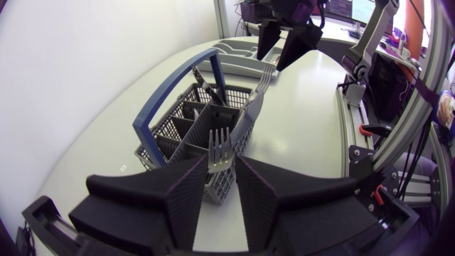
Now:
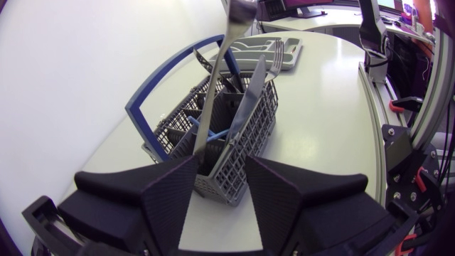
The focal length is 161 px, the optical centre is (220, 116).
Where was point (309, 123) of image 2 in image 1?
[285, 135]
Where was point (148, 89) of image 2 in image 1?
[157, 106]
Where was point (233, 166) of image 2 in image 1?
[223, 173]
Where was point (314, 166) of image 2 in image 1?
hidden
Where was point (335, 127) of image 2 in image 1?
[307, 141]
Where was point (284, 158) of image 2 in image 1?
hidden
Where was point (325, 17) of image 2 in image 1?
hidden
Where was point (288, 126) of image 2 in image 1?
[266, 135]
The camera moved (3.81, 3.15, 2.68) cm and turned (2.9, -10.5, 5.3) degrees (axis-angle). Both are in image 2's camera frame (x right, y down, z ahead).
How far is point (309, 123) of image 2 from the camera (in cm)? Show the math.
In image 1: (285, 135)
Lens distortion: too large to triangulate
Estimated depth: about 30.9 cm
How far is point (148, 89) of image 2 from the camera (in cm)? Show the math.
In image 1: (157, 106)
Lens distortion: too large to triangulate
Estimated depth: about 16.1 cm
